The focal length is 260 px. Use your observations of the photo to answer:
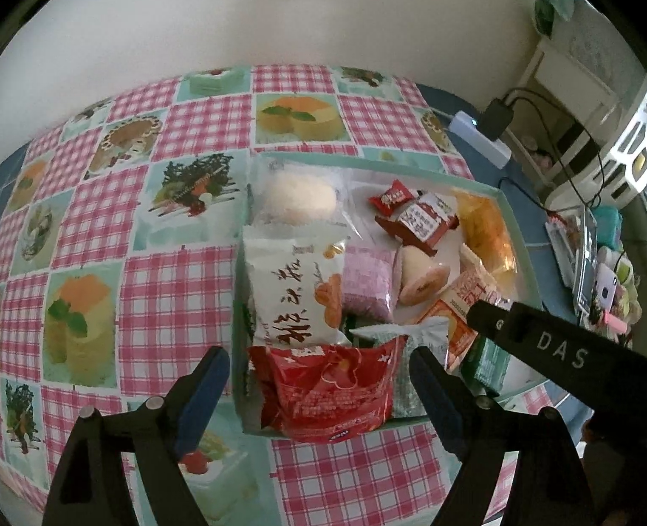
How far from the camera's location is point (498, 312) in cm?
11.4

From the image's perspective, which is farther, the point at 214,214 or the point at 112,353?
the point at 214,214

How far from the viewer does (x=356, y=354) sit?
0.400ft

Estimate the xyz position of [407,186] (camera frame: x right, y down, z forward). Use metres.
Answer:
(0.090, -0.083, 0.263)

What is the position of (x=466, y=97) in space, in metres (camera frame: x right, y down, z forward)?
(0.329, -0.387, 0.444)

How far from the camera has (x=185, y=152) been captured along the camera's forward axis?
247 millimetres

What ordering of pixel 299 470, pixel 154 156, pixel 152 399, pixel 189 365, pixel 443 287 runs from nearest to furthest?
pixel 152 399, pixel 299 470, pixel 189 365, pixel 443 287, pixel 154 156

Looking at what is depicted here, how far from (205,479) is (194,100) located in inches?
17.05

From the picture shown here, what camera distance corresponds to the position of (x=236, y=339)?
155mm

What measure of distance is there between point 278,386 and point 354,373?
0.038m

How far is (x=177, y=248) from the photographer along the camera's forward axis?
20.0 centimetres

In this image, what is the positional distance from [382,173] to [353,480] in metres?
0.271

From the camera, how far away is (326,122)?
29.9 cm

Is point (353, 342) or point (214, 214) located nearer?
point (353, 342)

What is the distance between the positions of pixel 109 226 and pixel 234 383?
0.672ft

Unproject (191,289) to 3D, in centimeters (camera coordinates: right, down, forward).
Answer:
(-10.4, 2.0, 18.6)

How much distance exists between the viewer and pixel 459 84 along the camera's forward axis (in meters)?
0.415

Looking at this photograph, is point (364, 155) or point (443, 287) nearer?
point (443, 287)

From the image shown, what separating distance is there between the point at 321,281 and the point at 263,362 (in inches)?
2.23

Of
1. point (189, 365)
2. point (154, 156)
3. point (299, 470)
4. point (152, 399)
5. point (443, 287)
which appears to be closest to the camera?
point (152, 399)

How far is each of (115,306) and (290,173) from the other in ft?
0.604

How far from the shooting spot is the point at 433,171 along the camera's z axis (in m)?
0.248

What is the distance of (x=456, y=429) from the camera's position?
60mm
